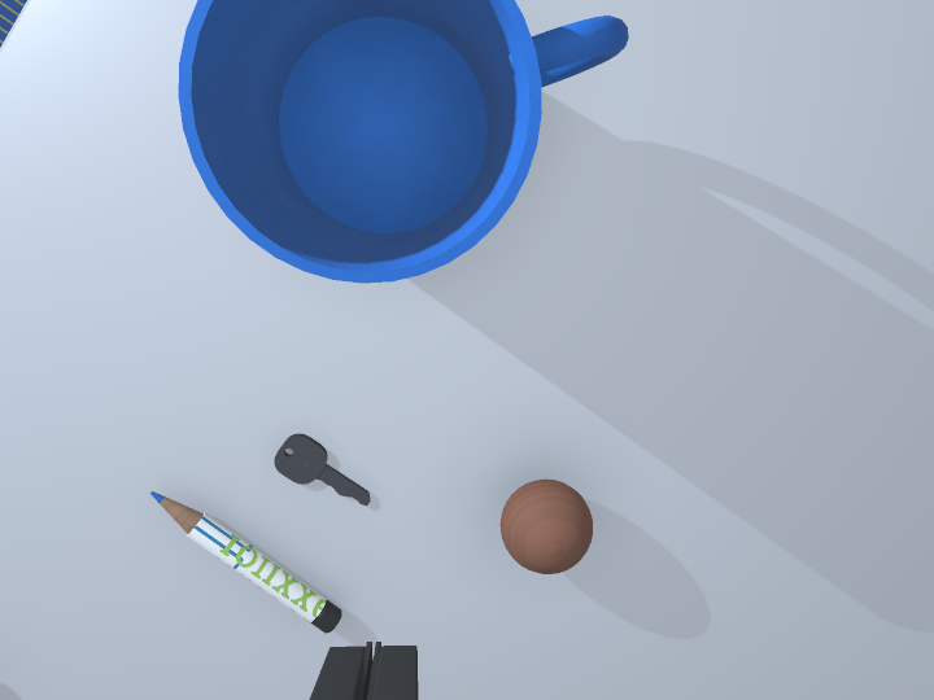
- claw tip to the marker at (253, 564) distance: 20 cm
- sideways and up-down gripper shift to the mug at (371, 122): left by 2 cm; up by 11 cm
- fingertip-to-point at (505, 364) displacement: right by 4 cm; up by 1 cm; forward by 18 cm
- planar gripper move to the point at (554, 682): right by 7 cm; down by 15 cm
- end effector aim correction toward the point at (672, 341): right by 11 cm; up by 2 cm
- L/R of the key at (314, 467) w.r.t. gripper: left
